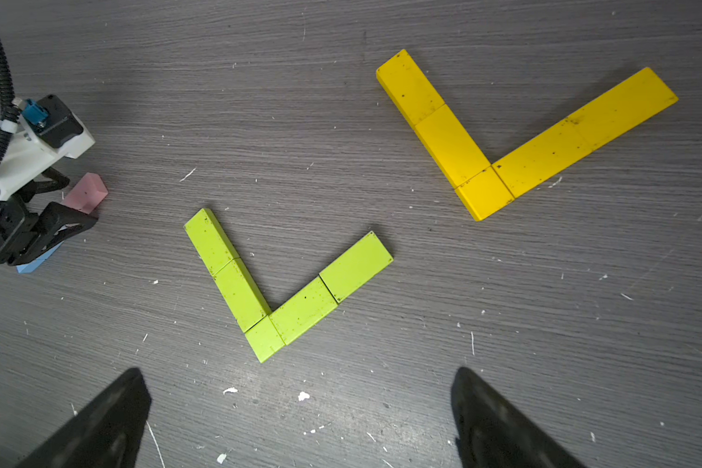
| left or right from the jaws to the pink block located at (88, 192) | left |
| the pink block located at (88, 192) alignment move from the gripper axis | left 26.9 cm, down 7.2 cm |
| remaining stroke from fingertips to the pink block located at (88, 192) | 28.3 cm |
